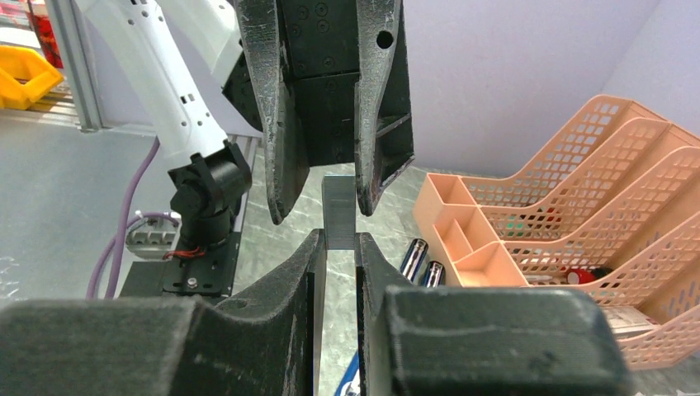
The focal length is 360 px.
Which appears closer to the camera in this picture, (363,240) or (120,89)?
(363,240)

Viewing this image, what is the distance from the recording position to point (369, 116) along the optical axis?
0.149m

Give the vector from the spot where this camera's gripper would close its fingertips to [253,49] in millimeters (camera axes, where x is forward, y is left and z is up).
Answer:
(19, 43, 88)

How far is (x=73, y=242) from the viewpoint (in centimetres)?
46.5

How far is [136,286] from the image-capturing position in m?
0.430

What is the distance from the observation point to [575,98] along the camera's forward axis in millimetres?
790

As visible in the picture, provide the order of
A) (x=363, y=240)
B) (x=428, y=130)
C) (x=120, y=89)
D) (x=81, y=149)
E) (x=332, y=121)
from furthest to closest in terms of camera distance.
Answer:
1. (x=428, y=130)
2. (x=120, y=89)
3. (x=81, y=149)
4. (x=332, y=121)
5. (x=363, y=240)

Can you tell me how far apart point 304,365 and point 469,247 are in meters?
0.494

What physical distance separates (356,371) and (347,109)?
1.076ft

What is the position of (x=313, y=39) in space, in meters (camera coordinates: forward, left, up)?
(0.183, 0.022, 0.081)

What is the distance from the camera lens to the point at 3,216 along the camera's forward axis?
1.554 ft

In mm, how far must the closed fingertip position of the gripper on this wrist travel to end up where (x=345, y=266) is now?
397

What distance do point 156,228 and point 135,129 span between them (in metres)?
0.288

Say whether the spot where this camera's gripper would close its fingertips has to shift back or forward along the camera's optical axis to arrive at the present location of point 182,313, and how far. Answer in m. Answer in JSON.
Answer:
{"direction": "back", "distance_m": 0.116}

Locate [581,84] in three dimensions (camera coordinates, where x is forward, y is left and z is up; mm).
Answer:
(769, -488, 242)

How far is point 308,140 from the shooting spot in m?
0.206

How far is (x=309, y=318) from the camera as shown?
8.9cm

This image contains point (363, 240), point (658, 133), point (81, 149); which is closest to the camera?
point (363, 240)

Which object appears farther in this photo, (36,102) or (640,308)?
(36,102)

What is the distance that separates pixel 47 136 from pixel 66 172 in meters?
0.117

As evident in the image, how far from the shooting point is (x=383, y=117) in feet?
0.619

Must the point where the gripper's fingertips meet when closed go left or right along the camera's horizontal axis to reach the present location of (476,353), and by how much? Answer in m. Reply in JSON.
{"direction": "right", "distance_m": 0.016}

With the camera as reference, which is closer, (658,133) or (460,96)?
(658,133)

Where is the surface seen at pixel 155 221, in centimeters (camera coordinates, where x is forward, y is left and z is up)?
(51.7, 29.2, -3.7)

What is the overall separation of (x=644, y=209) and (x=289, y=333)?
0.656 metres

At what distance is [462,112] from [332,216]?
2.282 feet

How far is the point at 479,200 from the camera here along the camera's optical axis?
687 millimetres
